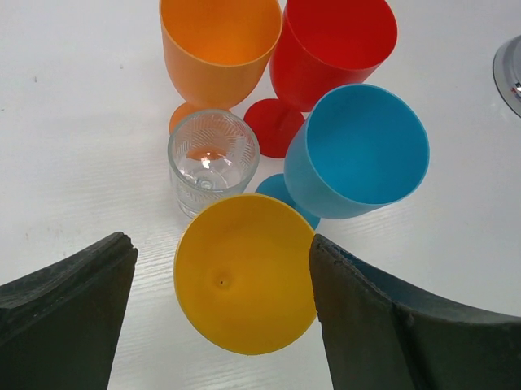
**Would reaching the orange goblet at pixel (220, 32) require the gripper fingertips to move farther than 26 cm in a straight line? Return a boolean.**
False

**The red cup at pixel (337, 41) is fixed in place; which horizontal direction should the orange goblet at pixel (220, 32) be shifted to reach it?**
right

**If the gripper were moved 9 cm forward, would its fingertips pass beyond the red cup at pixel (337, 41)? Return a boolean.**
False

